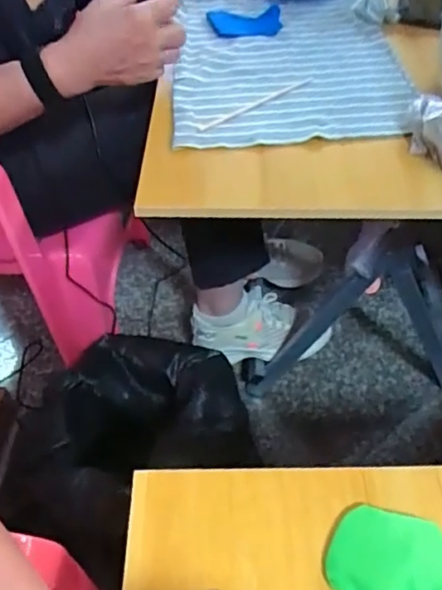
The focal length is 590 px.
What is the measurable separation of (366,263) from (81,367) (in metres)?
0.432

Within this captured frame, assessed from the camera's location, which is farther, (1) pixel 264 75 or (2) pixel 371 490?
(1) pixel 264 75

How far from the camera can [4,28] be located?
68.4 centimetres

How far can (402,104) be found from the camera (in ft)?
2.214

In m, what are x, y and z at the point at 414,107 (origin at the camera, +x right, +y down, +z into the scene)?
(0.215, -0.209, 0.652)

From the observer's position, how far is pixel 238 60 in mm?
785

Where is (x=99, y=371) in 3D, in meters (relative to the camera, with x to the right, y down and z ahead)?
(-0.173, 0.108, 0.841)

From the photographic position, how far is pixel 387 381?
1070 millimetres

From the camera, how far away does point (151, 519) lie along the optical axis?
396 mm

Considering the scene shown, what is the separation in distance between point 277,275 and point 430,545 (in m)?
0.763

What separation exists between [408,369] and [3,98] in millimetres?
811

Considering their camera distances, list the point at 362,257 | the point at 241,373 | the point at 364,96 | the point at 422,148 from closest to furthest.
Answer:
the point at 422,148 < the point at 364,96 < the point at 362,257 < the point at 241,373

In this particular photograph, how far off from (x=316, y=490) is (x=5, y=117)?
0.497 m

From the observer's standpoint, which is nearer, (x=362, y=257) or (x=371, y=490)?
(x=371, y=490)

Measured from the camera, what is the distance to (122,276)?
130.1cm

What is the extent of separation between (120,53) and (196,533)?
48.6cm

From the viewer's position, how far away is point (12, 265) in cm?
86.7

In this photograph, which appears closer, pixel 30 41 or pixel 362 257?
pixel 30 41

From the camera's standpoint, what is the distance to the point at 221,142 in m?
0.637

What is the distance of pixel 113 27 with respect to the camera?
0.612m

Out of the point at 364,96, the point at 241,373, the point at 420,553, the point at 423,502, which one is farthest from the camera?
the point at 241,373

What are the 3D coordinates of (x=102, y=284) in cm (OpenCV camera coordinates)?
(-18.4, -1.7, 90.6)

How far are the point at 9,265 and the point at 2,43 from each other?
324 millimetres
